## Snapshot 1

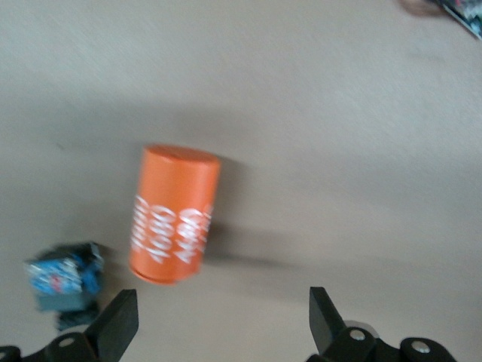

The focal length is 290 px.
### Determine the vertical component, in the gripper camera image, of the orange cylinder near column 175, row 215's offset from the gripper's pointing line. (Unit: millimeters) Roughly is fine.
up: 44

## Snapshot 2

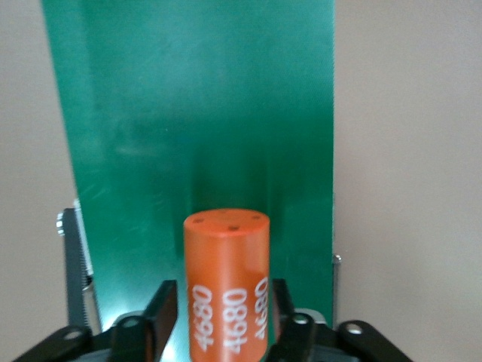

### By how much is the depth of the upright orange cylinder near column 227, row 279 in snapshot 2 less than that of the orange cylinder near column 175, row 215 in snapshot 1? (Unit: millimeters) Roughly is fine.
36

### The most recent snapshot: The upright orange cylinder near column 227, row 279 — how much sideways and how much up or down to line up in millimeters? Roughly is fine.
right: 3, up: 21

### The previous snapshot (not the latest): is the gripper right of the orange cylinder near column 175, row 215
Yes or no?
yes

